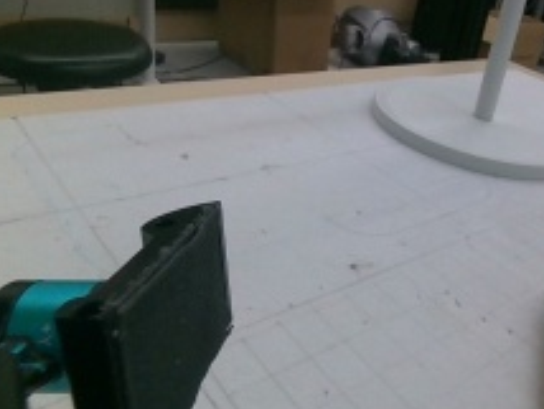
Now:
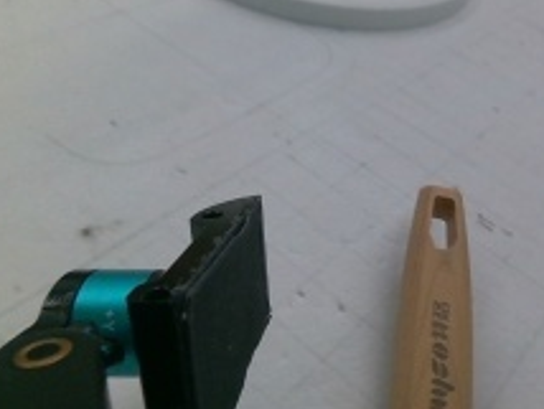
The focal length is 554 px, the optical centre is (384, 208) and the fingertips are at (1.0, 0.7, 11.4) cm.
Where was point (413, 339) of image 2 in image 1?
out of view
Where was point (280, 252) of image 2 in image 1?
[469, 296]
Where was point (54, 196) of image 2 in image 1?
[332, 246]
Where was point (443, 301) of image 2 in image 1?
out of view
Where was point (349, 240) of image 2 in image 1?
[513, 296]
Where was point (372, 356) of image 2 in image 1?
[532, 360]
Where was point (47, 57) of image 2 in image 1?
[315, 172]
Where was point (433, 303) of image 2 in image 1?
out of view
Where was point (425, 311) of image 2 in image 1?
out of view
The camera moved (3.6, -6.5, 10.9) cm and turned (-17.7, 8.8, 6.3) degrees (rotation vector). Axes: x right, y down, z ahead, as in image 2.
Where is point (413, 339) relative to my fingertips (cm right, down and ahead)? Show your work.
Match in image 1: out of view, so can't triangulate
Estimated depth ~ 15.7 cm
Right of the camera = (x - centre x) * depth / focal length = (413 - 384) * 15.7 / 554 = 0.8 cm
Down from the camera = (y - centre y) * depth / focal length = (339 - 208) * 15.7 / 554 = 3.7 cm
Offset = (right, down, depth) - fingertips = (0.8, 3.7, 15.7) - (1.0, 0.7, 11.4) = (-0.2, 3.0, 4.3) cm
Between the fingers? no
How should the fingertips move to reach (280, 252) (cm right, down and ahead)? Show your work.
Match in image 1: (469, 296)
Lens distortion: small
Without the rotation = (469, 296) rotated by (17.7, -8.8, -6.3) degrees = (382, 118)
Parallax in y = 118 - 252 = -134 px
Pixels from centre = 118 - 208 = -90 px
Depth = (focal length * move down - pixels from centre * move ahead) / parallax = (554 * (-6.5) - (-90) * 10.9) / (-134) = (-3601 - (-981)) / (-134) = -2620 / (-134) = 19.6 cm
Right of the camera = (x - centre x) * depth / focal length = (280 - 384) * 19.6 / 554 = -3.7 cm
Down from the camera = (y - centre y) * depth / focal length = (252 - 208) * 19.6 / 554 = 1.6 cm
Offset = (right, down, depth) - fingertips = (-3.7, 1.6, 19.6) - (1.0, 0.7, 11.4) = (-4.7, 0.9, 8.2) cm
Between the fingers? no
